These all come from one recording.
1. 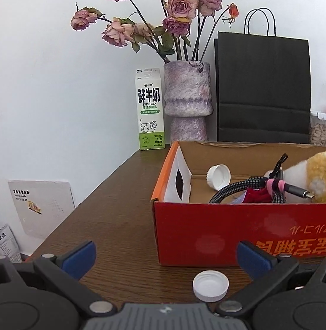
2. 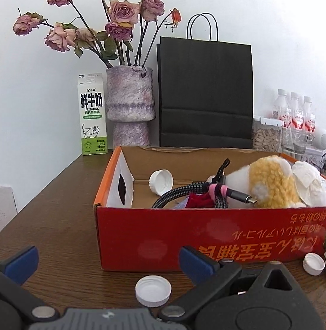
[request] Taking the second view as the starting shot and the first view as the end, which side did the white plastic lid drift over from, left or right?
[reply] Left
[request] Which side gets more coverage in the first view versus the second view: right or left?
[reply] Left
